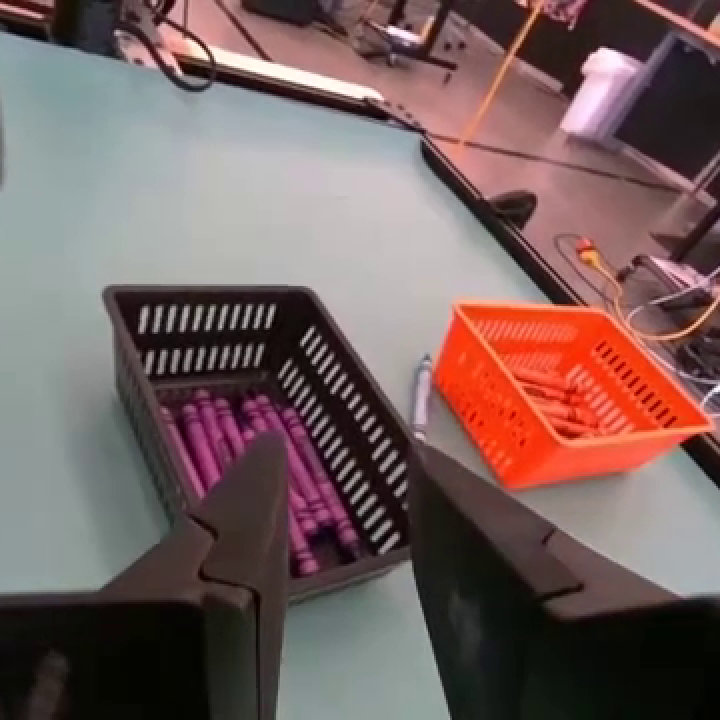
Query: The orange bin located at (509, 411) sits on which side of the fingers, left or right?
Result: Right
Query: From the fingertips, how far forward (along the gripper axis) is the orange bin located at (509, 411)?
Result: Roughly 22.8 centimeters
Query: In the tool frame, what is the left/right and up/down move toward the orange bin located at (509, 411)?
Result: Right 10.5 centimeters / down 9.4 centimeters
